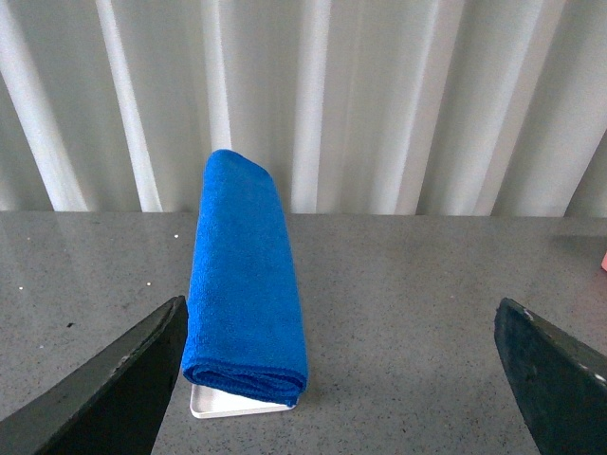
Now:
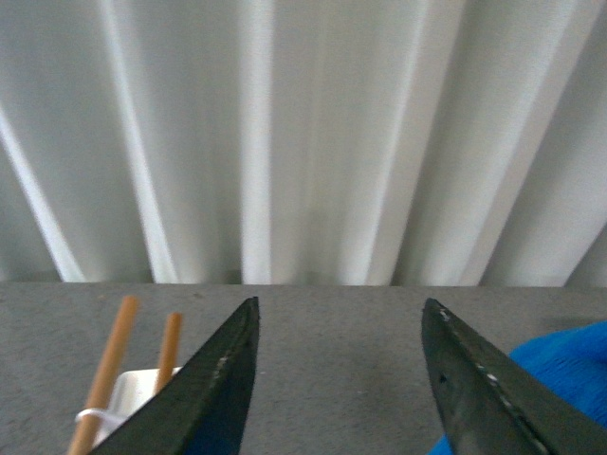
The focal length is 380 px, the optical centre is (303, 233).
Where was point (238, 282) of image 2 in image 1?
[287, 214]
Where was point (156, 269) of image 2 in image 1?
hidden
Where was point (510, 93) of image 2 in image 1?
[513, 35]
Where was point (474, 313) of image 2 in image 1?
[488, 232]
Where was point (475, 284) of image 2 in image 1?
[488, 212]
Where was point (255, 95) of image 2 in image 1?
[315, 40]
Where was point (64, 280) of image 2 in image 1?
[144, 211]
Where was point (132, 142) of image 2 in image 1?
[215, 82]
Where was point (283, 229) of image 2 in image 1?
[329, 160]
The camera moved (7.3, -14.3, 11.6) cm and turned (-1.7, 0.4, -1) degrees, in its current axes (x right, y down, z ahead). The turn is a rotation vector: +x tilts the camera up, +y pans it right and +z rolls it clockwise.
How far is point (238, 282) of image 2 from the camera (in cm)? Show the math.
Same point in image 1: (287, 214)
Lens distortion: small
Without the rotation = (287, 214) rotated by (1.7, -0.4, 1) degrees = (285, 202)
Disparity in y = 202 - 282 = -80 px
Pixels from centre = 202 - 233 = -31 px
Depth = (focal length × move down - pixels from centre × move ahead) / disparity = (380 × (-14.3) - (-31) × 11.6) / (-80) = (-5434 - (-359.6)) / (-80) = -5074.4 / (-80) = 63.4 cm
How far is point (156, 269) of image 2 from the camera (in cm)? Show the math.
Same point in image 1: hidden, so can't triangulate
Depth ≈ 59.0 cm
